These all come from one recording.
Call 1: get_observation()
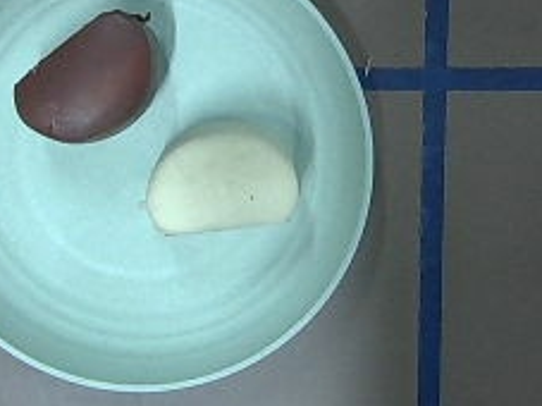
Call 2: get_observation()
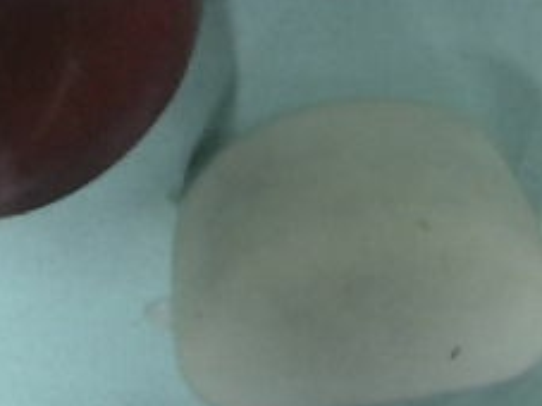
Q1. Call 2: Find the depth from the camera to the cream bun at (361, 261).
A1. 16.3cm

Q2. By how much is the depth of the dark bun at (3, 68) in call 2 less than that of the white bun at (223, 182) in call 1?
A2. 30.6cm

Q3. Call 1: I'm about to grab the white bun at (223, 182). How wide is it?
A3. 5.9cm

